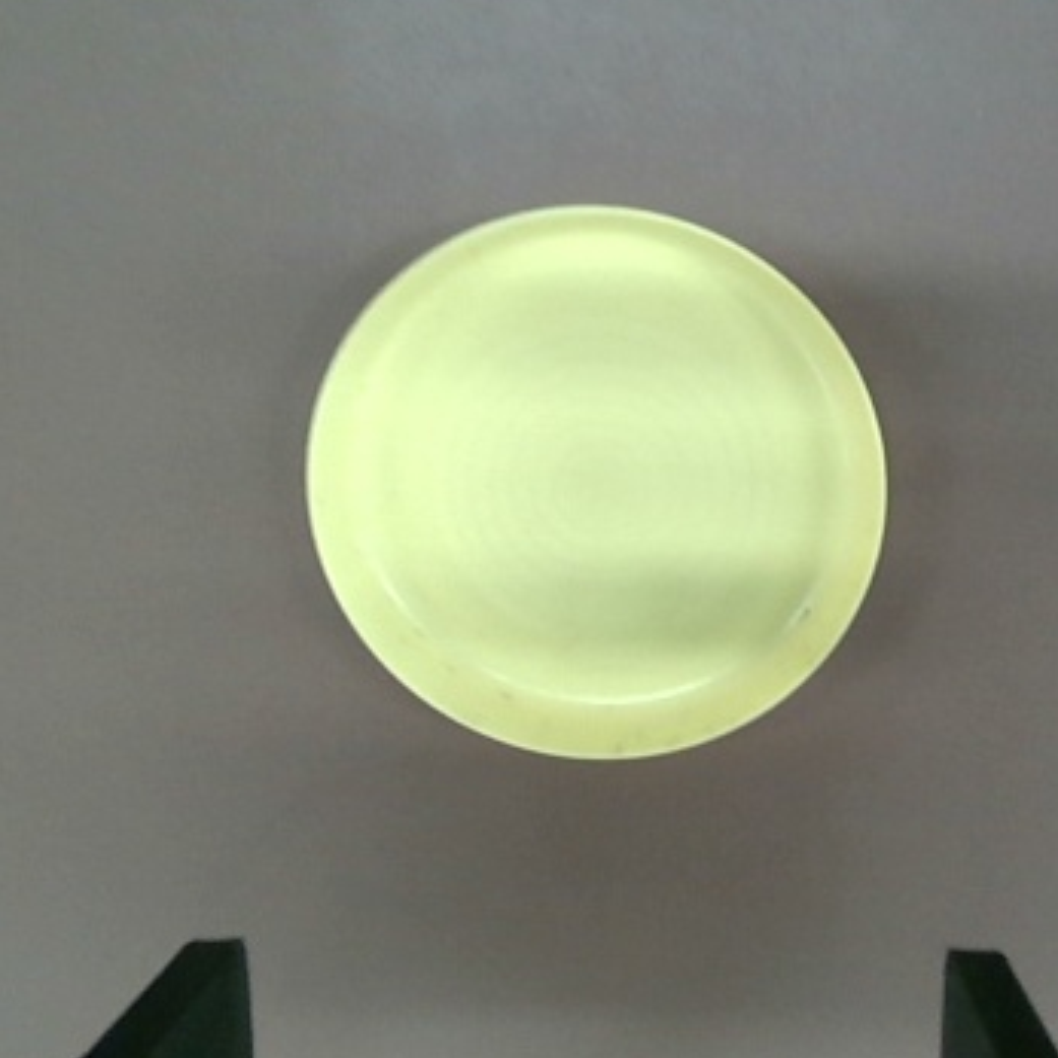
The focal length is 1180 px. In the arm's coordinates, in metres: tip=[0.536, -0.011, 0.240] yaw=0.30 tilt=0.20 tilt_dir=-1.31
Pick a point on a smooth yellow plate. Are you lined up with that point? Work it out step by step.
Smooth yellow plate: pixel (593, 483)
Spot straight below the gripper: (648, 494)
Error right in the picture ≈ -0.019 m
Error up in the picture ≈ 0.004 m
Picture right, in the arm's axes = (cos(yaw), sin(yaw)) = (cos(0.30), sin(0.30)) = (0.955, 0.296)
Picture up, in the arm's axes = (-sin(yaw), cos(yaw)) = (-0.296, 0.955)
Move = error right × picture right + error up × picture up = -0.019 × (0.955, 0.296) + 0.004 × (-0.296, 0.955) = (-0.019, -0.002) m
Target = tip + move = (0.536, -0.011) + (-0.019, -0.002) = (0.517, -0.013) m
Length of the move = √((-0.019)² + (-0.002)²) = 0.019 m
Lined up (within 0.02 m)? 0.019 < 0.02, so yes
